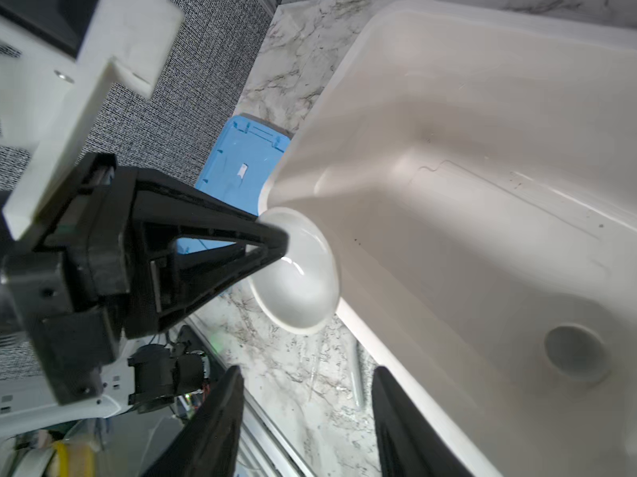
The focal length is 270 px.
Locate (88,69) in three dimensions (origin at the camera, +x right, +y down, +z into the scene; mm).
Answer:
(-72, -49, 78)

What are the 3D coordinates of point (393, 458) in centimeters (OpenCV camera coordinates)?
(2.1, 5.7, 7.7)

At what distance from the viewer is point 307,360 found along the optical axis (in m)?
0.411

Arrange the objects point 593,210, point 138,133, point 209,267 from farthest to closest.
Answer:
point 138,133 > point 593,210 > point 209,267

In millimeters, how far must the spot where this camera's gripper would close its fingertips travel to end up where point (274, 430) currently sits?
398

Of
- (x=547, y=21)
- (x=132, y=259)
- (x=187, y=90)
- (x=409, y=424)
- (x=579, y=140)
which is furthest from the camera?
(x=187, y=90)

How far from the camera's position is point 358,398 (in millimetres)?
359

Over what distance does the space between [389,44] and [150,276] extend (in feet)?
0.944

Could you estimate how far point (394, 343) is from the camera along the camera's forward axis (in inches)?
8.03

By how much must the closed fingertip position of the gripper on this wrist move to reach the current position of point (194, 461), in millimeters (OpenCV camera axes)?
(-22, -1, -37)

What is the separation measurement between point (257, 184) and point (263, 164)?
1.55 inches

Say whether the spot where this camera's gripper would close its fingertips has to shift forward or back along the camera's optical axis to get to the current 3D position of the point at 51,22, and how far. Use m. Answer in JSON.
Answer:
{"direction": "back", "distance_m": 0.025}

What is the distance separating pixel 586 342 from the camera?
0.240 metres

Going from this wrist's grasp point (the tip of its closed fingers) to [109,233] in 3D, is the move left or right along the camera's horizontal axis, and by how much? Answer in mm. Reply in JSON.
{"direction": "left", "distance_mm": 64}

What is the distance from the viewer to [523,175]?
31.3 cm

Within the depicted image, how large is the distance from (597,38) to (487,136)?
151 mm

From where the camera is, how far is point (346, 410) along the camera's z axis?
0.367 meters

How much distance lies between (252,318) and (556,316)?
0.414 metres

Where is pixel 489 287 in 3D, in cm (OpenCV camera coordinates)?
(19.1, 5.1, 31.1)

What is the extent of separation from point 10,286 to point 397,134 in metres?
0.370

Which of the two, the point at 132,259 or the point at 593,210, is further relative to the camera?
the point at 593,210

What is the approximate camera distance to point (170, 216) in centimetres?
10.9

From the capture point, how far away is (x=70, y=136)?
8.3 centimetres

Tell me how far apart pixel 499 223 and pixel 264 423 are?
0.427 metres

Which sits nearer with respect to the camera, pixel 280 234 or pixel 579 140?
pixel 280 234

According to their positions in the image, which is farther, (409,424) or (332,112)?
(332,112)

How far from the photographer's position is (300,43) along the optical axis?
1.821ft
